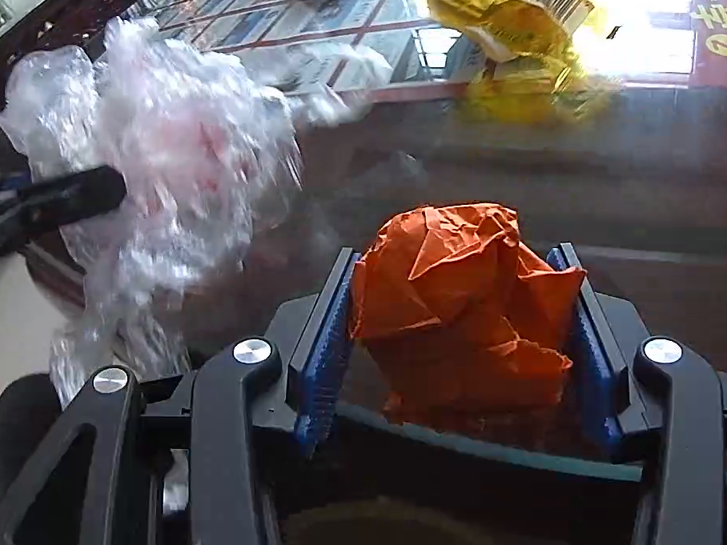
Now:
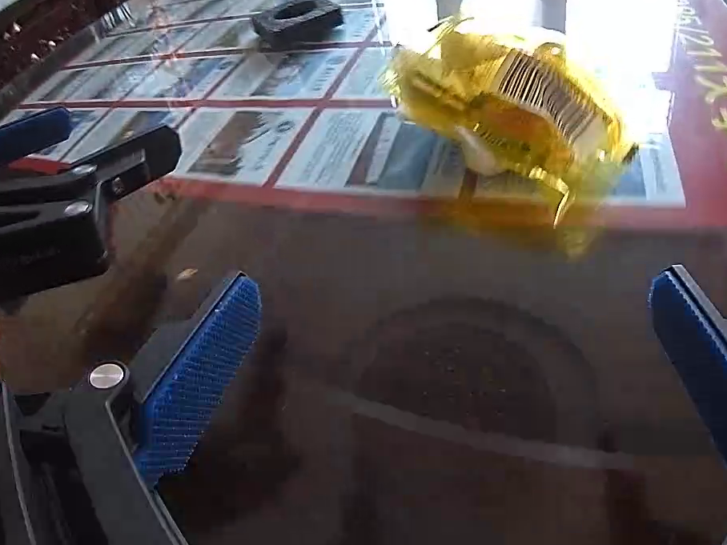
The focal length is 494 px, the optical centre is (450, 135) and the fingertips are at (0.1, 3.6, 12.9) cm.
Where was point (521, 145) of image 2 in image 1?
[527, 36]
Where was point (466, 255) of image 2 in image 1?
[490, 117]
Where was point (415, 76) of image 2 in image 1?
out of view
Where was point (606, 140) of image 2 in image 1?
[590, 21]
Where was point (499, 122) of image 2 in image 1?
[509, 23]
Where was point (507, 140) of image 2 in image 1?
[517, 35]
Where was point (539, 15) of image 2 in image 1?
out of view
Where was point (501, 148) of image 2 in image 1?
[513, 41]
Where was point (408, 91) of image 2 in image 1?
[434, 4]
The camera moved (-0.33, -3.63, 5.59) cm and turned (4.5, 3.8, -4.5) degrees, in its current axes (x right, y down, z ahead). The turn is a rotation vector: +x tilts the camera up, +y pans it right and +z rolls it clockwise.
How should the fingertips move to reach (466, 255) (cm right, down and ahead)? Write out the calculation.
In image 1: (490, 117)
Lens distortion: small
With the camera's turn undone = (490, 117) rotated by (-4.5, -3.8, 4.5) degrees = (457, 158)
Disparity in y = 158 − 255 = -97 px
Pixels from centre = 158 − 135 = 23 px
Depth = (focal length × move down − pixels from centre × move ahead) / disparity = (494 × (-3.63) − 23 × 5.59) / (-97) = (-1793.22 − 128.57) / (-97) = -1921.79 / (-97) = 19.8 cm
Right of the camera = (x − centre x) × depth / focal length = (466 − 450) × 19.8 / 494 = 0.6 cm
Down from the camera = (y − centre y) × depth / focal length = (255 − 135) × 19.8 / 494 = 4.8 cm
From the fingertips = (right, down, depth) − fingertips = (0.6, 4.8, 19.8) − (0.1, 3.6, 12.9) = (0.5, 1.2, 6.9) cm
Between the fingers? no
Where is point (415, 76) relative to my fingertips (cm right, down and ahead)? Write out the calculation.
In image 1: out of view, so can't triangulate
Estimated depth ≈ 22.0 cm
Right of the camera = (x − centre x) × depth / focal length = (415 − 450) × 22.0 / 494 = -1.6 cm
Down from the camera = (y − centre y) × depth / focal length = (76 − 135) × 22.0 / 494 = -2.6 cm
From the fingertips = (right, down, depth) − fingertips = (-1.6, -2.6, 22.0) − (0.1, 3.6, 12.9) = (-1.7, -6.2, 9.1) cm
Between the fingers? no
